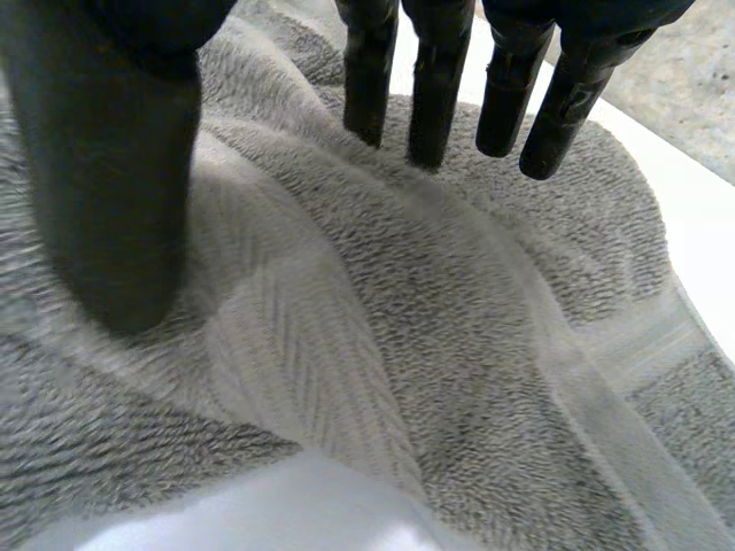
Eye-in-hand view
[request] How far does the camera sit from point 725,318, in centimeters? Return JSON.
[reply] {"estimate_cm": 33.0}
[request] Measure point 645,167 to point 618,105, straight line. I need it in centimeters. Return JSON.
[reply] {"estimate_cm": 12.9}
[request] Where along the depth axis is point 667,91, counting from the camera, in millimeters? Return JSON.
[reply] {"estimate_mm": 502}
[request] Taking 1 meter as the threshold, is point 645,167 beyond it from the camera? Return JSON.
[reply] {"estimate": false}
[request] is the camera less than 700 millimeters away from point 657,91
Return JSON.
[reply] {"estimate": true}
